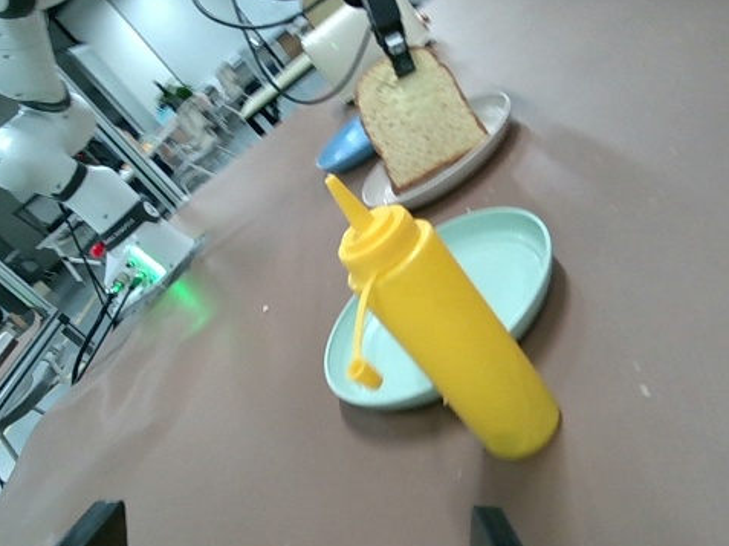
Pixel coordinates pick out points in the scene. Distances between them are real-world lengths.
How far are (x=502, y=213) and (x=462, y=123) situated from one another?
195 millimetres

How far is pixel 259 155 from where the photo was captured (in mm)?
1550

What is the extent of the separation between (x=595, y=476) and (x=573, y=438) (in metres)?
0.027

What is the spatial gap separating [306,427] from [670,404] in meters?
0.272

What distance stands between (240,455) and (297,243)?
378 mm

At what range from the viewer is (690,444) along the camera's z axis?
0.866ft

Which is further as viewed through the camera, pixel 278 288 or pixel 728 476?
pixel 278 288

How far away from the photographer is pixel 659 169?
0.434 m

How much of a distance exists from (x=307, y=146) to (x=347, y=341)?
83.7 cm

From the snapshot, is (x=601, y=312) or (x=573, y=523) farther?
(x=601, y=312)

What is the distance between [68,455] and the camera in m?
0.774

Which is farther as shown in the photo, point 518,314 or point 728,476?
point 518,314

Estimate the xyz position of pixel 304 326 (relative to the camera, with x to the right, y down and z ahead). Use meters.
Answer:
(-0.062, 0.056, 0.611)

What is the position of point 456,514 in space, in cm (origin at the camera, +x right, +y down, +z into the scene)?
(4.9, 13.0, 31.3)

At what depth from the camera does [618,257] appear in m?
0.389

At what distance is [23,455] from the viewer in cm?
90.0

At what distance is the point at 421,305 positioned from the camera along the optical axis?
26.7 cm

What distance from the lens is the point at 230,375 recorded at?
2.083 ft

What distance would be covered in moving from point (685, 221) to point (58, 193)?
1059 millimetres

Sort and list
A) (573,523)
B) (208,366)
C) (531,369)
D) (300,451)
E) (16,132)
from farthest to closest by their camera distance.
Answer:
(16,132)
(208,366)
(300,451)
(531,369)
(573,523)

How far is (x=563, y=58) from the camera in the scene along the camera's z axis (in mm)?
718

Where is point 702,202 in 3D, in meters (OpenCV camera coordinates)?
(0.212, -0.044, 0.380)

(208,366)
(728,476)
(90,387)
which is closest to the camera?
(728,476)
